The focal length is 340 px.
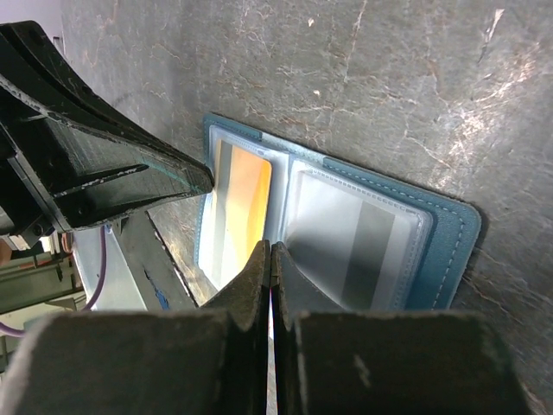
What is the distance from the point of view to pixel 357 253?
0.396ft

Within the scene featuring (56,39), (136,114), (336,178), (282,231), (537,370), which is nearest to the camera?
(537,370)

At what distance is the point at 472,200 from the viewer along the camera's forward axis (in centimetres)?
9.4

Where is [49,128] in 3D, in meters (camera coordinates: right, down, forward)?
(-0.111, -0.039, 0.165)

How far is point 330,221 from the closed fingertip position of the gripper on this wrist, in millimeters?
34

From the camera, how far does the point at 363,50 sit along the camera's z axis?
113 millimetres

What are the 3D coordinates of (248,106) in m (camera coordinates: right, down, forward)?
(-0.013, -0.051, 0.169)

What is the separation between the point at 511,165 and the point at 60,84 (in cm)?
19.3

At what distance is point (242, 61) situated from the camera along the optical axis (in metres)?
0.166

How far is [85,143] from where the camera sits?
0.560 ft

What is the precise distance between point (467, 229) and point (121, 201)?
172mm

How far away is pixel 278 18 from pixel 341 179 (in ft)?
0.247

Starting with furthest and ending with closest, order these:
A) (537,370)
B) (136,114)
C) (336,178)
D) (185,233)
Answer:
(136,114)
(185,233)
(336,178)
(537,370)

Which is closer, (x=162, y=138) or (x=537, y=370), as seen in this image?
(x=537, y=370)

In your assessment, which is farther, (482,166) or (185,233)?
(185,233)

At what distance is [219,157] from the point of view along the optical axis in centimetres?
18.8

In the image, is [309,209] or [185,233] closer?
[309,209]

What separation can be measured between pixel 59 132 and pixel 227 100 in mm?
86

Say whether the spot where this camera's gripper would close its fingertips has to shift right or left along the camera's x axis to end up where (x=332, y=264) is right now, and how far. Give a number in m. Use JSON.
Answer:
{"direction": "right", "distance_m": 0.024}

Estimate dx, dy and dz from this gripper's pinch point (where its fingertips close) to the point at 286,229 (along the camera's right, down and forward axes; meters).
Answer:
(0.007, -0.008, 0.003)

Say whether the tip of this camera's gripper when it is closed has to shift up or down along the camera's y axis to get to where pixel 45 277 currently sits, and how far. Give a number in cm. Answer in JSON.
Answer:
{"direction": "down", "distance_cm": 93.5}

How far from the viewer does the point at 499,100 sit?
0.085m

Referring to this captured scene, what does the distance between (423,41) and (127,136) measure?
141mm

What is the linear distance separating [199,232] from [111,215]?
0.062 metres

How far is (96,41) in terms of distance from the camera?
0.369 m

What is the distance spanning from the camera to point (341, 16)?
0.117 meters

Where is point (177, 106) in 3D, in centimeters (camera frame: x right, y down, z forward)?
(-6.7, -7.1, 23.4)
